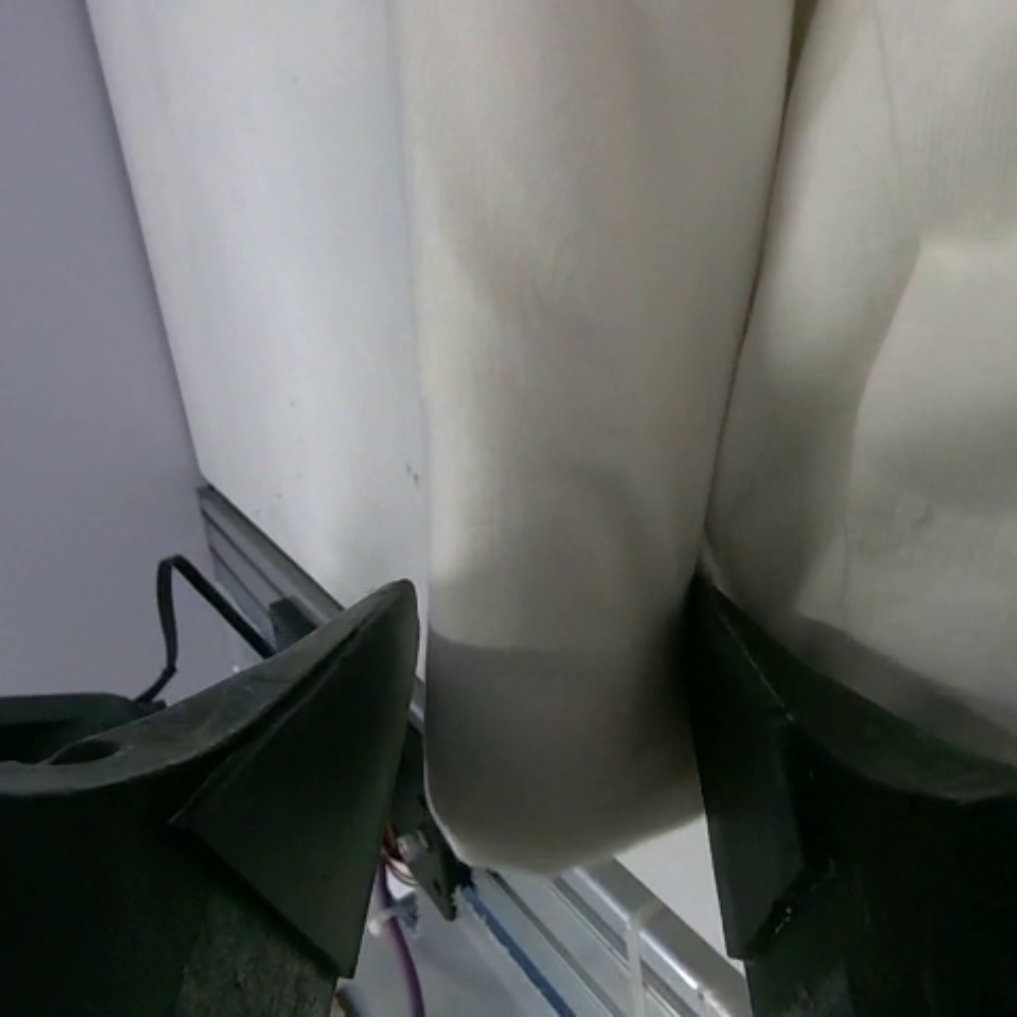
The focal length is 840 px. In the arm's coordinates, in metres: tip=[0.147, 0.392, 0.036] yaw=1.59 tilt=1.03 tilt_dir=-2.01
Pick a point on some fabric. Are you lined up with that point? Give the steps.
Fabric: pixel (831, 297)
Where the gripper would land if lowered straight down: (659, 565)
Gap right in the picture ~ 0.033 m
Gap up in the picture ~ 0.058 m
Picture right, in the arm's axes = (cos(yaw), sin(yaw)) = (cos(1.59), sin(1.59)) = (-0.019, 1.000)
Picture up, in the arm's axes = (-sin(yaw), cos(yaw)) = (-1.000, -0.019)
Move = gap right * picture right + gap up * picture up = 0.033 * (-0.019, 1.000) + 0.058 * (-1.000, -0.019) = (-0.059, 0.032) m
New position = tip + move = (0.147, 0.392) + (-0.059, 0.032) = (0.088, 0.424) m
Distance to move = sqrt((-0.059)**2 + 0.032**2) = 0.067 m
Lined up (within 0.02 m)? 0.067 >= 0.02, so no
